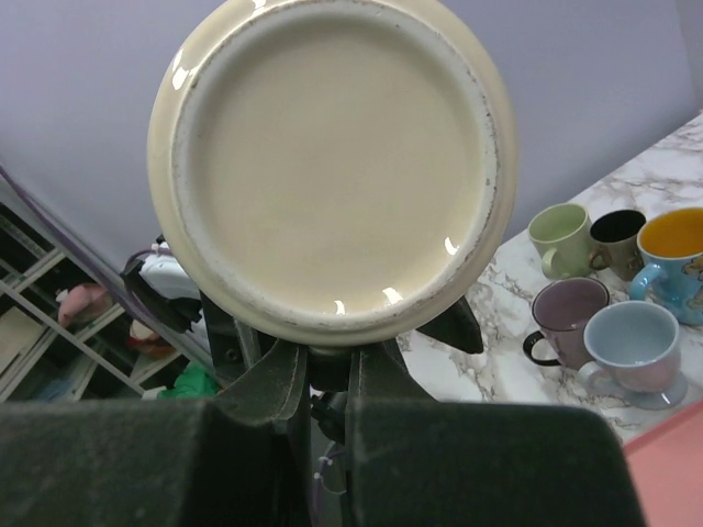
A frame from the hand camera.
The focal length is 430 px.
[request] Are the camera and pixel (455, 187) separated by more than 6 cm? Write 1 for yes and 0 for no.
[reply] 1
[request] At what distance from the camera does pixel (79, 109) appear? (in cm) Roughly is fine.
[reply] Estimated at 64 cm.
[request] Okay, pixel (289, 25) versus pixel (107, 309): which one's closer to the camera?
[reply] The closer one is pixel (289, 25).
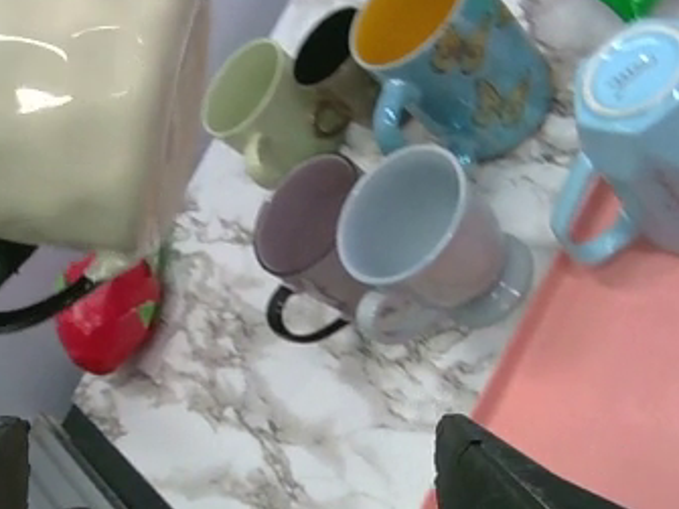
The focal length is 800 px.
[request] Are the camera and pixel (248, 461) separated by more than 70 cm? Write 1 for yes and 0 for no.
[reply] 0
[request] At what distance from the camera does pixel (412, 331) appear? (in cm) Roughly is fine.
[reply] Estimated at 47 cm.
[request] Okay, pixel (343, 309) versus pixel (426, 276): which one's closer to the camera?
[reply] The closer one is pixel (426, 276).
